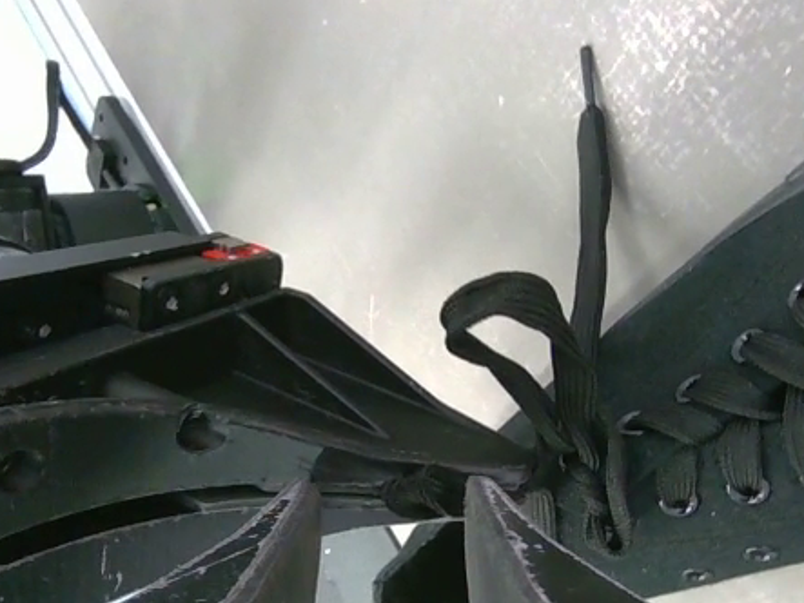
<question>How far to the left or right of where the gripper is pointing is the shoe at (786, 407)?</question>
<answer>0.086 m right, approximately.</answer>
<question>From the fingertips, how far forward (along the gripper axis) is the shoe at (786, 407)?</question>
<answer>Roughly 0.016 m ahead of the tips.</answer>
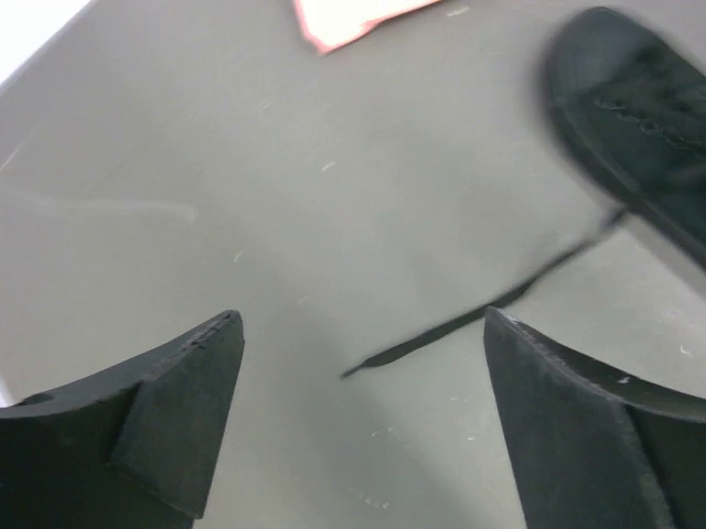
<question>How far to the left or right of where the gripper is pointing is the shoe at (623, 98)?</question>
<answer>0.167 m right, approximately.</answer>
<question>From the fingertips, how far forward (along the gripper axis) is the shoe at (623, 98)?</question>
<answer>Roughly 0.178 m ahead of the tips.</answer>
